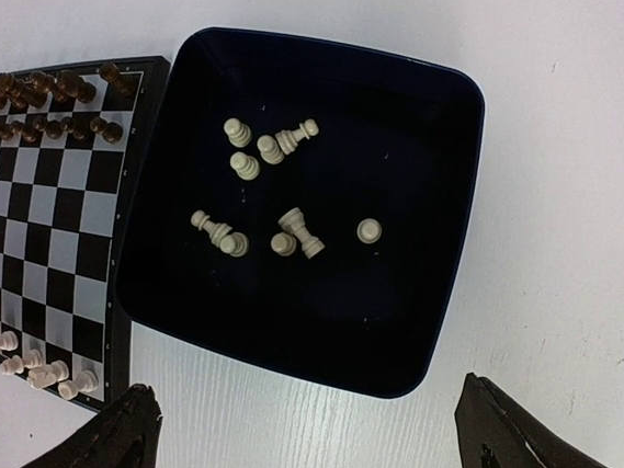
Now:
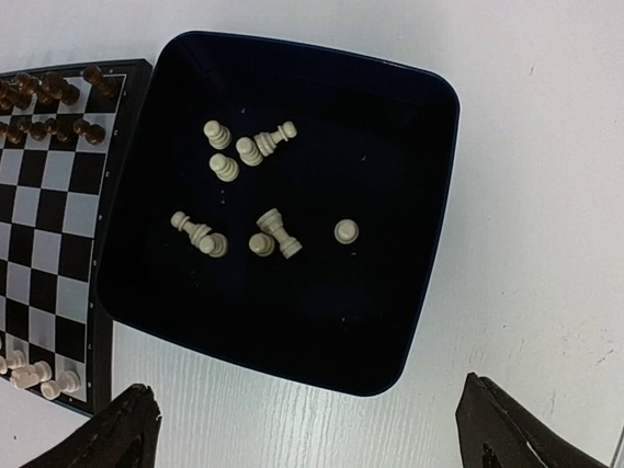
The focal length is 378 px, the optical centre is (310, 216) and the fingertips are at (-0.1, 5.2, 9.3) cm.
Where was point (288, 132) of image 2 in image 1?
[310, 130]
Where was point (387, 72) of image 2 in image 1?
[411, 70]
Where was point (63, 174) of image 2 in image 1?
[79, 173]
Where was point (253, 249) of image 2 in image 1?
[275, 249]
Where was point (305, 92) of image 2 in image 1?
[326, 89]
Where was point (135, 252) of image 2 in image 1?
[154, 251]
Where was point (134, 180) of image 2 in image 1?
[153, 179]
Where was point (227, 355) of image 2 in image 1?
[246, 356]
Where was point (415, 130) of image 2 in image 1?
[437, 128]
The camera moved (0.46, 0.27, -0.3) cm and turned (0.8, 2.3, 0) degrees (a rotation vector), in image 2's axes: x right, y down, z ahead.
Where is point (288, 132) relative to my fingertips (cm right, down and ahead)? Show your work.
Match in image 1: (310, 130)
Lens distortion: small
Without the rotation = (310, 130) rotated by (-0.8, -2.3, 0) degrees = (295, 135)
Parallax in x = 295 - 288 = 7 px, too small to triangulate
Estimated depth: about 24.1 cm
Right of the camera = (x - centre x) * depth / focal length = (288 - 310) * 24.1 / 378 = -1.4 cm
Down from the camera = (y - centre y) * depth / focal length = (132 - 216) * 24.1 / 378 = -5.4 cm
Offset = (right, down, depth) - fingertips = (-1.4, -5.4, 24.1) - (-0.1, 5.2, 9.3) = (-1.3, -10.6, 14.8) cm
Would the fingertips close on that exact spot? no
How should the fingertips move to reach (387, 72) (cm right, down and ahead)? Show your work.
Match in image 1: (411, 70)
Lens distortion: too large to triangulate
Estimated depth: about 20.3 cm
Right of the camera: about 4.4 cm
Down from the camera: about -8.3 cm
Offset = (right, down, depth) - fingertips = (4.4, -8.3, 20.3) - (-0.1, 5.2, 9.3) = (4.5, -13.5, 11.0) cm
Would the fingertips close on that exact spot? no
